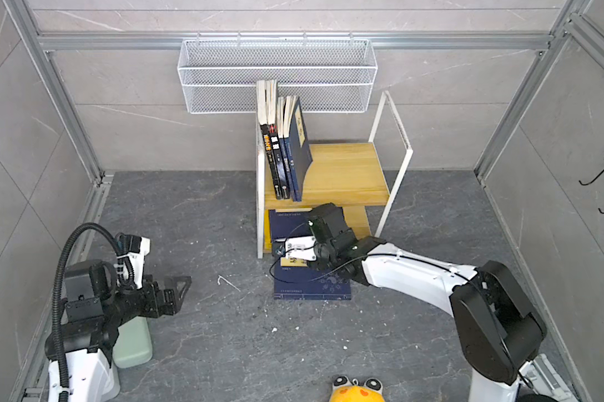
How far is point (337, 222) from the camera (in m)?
0.736
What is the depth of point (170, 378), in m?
0.848
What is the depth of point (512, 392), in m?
0.559
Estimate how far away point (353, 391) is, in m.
0.766
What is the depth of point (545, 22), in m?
0.929
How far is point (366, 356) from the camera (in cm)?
87.5
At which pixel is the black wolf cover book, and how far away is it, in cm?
(277, 148), 77.7 cm
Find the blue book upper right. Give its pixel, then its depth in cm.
(285, 104), 81.6 cm
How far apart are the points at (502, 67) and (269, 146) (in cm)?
66.8
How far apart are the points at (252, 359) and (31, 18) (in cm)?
89.4
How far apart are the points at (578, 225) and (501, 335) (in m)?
0.587
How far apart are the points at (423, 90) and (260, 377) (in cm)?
81.6
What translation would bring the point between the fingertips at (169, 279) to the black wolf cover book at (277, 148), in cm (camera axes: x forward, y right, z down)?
-2.5, 21.3, -25.6
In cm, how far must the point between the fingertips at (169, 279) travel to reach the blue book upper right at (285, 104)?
42.0
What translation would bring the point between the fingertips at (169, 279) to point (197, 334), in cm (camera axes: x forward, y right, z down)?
10.4, 3.7, 14.3
